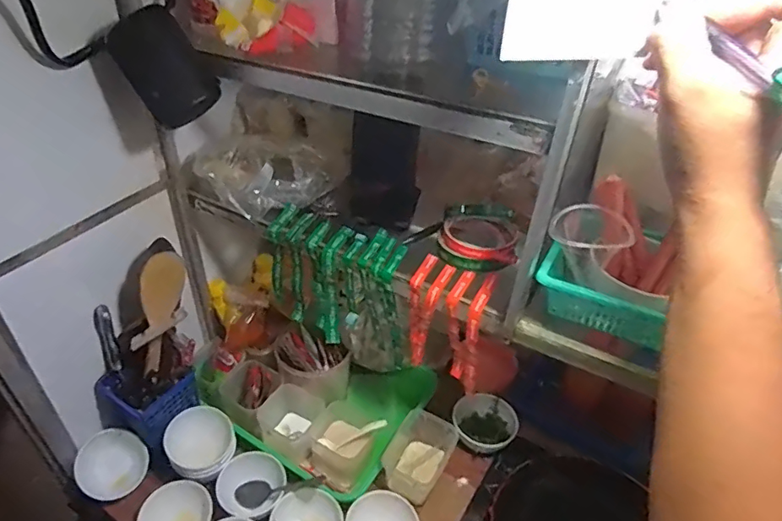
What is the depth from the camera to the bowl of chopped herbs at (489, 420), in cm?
78.2
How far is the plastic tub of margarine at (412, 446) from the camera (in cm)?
74.1
